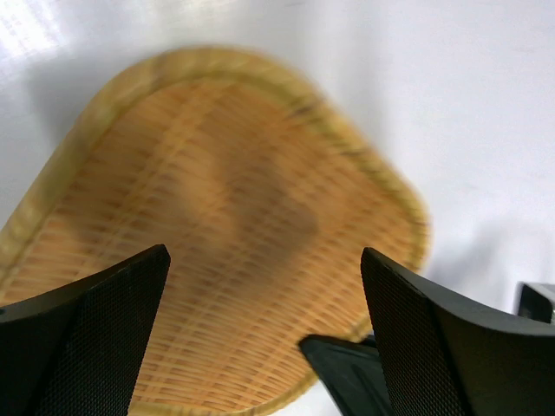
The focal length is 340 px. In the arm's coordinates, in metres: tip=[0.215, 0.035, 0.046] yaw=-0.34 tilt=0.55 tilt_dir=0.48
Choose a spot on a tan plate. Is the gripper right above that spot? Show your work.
Tan plate: pixel (209, 153)
Spot straight below the gripper: (239, 214)
Offset right in the picture ~ -0.013 m
Offset up in the picture ~ 0.036 m
Picture right, in the arm's axes = (cos(yaw), sin(yaw)) = (cos(-0.34), sin(-0.34)) = (0.943, -0.333)
Picture up, in the arm's axes = (-sin(yaw), cos(yaw)) = (0.333, 0.943)
Move = offset right * picture right + offset up * picture up = -0.013 * (0.943, -0.333) + 0.036 * (0.333, 0.943) = (0.000, 0.038) m
New position = tip + move = (0.215, 0.035) + (0.000, 0.038) = (0.215, 0.073) m
Distance to move = sqrt(0.000**2 + 0.038**2) = 0.038 m
Lined up (within 0.02 m)? 0.038 >= 0.02, so no
